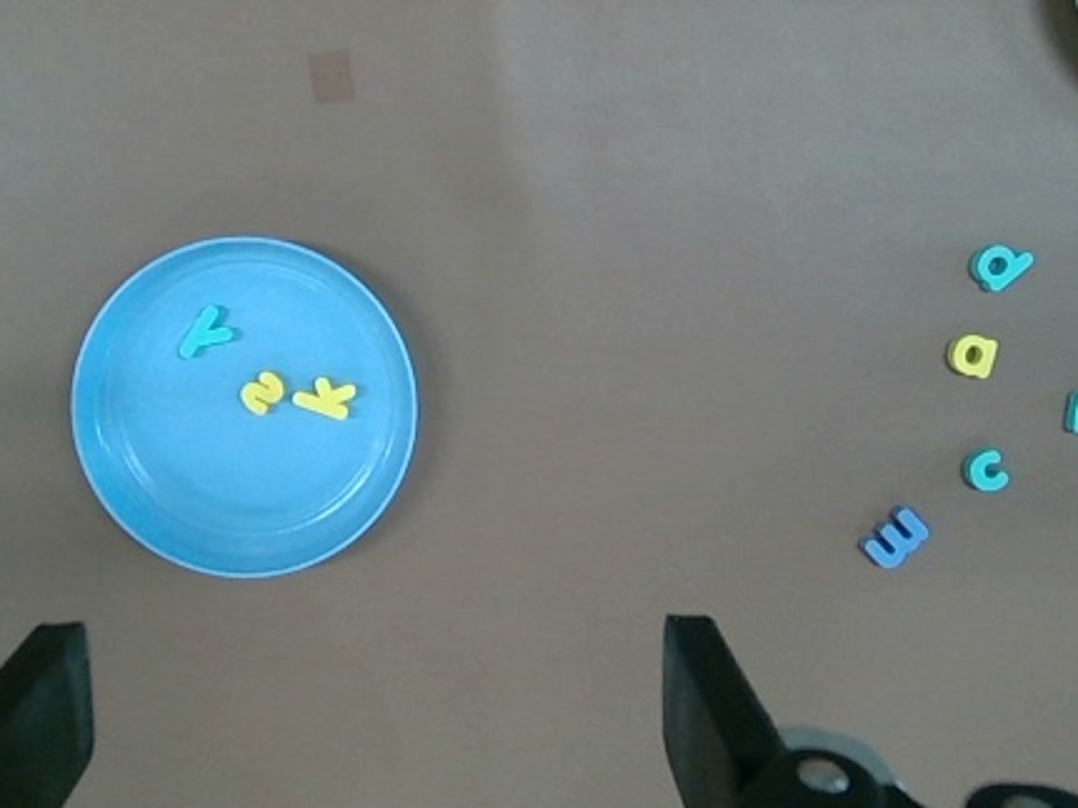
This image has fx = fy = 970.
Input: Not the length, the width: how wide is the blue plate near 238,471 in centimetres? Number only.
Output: 19.8
